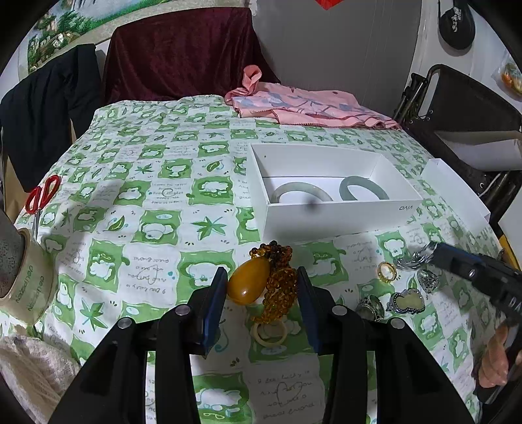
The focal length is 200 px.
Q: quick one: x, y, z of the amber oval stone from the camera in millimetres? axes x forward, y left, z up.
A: (109, 8, -34)
